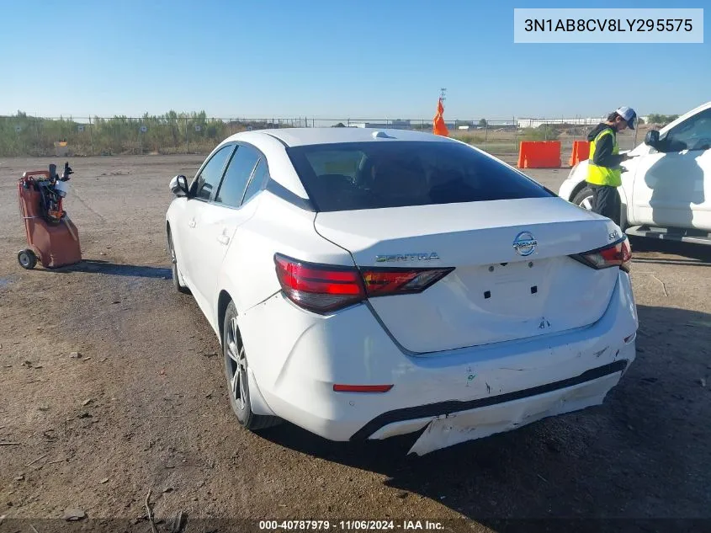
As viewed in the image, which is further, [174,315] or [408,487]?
[174,315]

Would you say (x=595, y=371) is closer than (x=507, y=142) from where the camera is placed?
Yes

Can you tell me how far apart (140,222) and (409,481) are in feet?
29.2

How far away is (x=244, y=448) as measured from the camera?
3371 mm

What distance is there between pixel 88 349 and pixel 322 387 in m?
2.98

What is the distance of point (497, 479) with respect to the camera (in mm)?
3082

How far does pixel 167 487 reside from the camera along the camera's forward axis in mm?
3006

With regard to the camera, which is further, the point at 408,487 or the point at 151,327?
the point at 151,327

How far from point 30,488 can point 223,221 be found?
5.99 feet

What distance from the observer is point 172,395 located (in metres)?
4.02

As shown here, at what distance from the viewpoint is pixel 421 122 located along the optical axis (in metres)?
38.7

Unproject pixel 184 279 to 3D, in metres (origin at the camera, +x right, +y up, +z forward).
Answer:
(-1.51, -0.11, 5.45)

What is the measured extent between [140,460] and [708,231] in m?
6.50

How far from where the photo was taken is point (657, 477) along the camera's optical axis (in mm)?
3068

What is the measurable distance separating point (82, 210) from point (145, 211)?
4.52 ft

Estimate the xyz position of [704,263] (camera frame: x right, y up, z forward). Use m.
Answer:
(4.15, 0.03, 7.32)

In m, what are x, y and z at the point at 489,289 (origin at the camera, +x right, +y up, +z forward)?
(0.58, -0.10, 2.69)

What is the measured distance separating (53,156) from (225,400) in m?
33.9

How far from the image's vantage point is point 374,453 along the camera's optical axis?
132 inches

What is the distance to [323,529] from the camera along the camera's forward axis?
8.96 feet

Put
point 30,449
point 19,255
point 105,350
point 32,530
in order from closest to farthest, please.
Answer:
point 32,530 → point 30,449 → point 105,350 → point 19,255

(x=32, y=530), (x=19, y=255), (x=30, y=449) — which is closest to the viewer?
(x=32, y=530)

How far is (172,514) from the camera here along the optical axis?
9.21 ft
